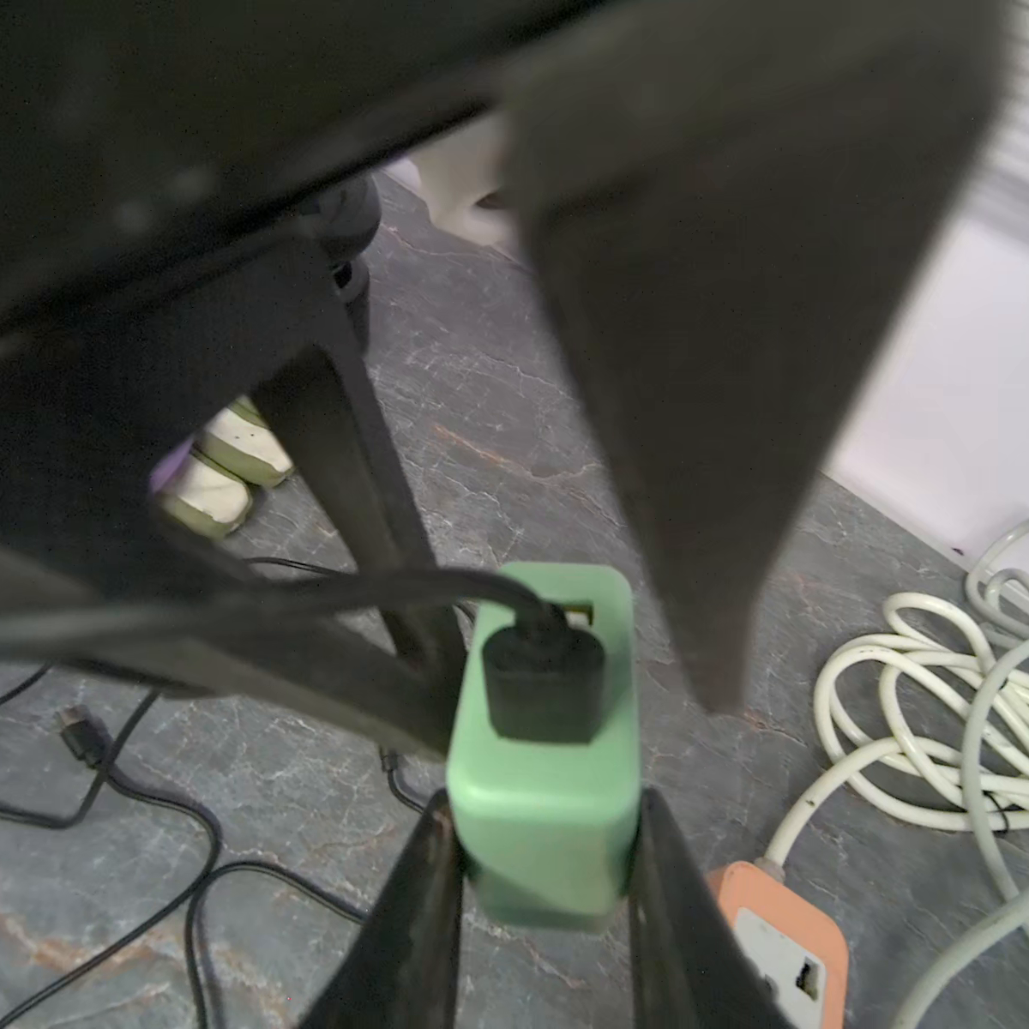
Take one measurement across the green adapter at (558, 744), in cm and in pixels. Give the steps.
Physical span: about 2.5 cm
Edge pixels: (452, 738), (639, 750)
Span in pixels = sqrt((639 - 452)^2 + (750 - 738)^2) = 187 px
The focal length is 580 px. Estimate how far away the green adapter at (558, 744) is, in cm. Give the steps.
Depth = focal length * physical span / span in pixels = 580 * 2.5 / 187 = 7.8 cm
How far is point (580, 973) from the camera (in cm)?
21.0
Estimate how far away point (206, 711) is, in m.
0.23
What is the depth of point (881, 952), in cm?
23.8
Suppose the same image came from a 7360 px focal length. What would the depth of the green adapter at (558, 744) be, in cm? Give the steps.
Depth = focal length * physical span / span in pixels = 7360 * 2.5 / 187 = 98.4 cm
